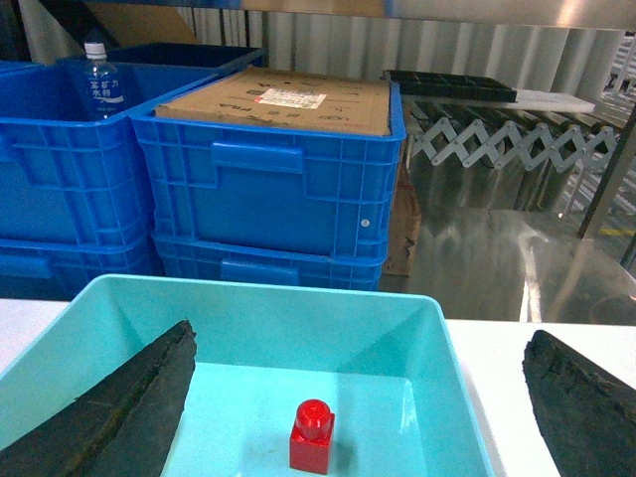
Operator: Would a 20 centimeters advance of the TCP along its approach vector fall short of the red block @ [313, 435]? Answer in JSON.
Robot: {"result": false}
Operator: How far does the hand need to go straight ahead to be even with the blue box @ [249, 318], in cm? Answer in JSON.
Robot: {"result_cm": 21.6}
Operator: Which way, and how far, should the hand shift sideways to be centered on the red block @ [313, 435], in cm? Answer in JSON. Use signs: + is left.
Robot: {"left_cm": 1.8}
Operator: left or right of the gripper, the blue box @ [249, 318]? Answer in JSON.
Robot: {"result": "left"}
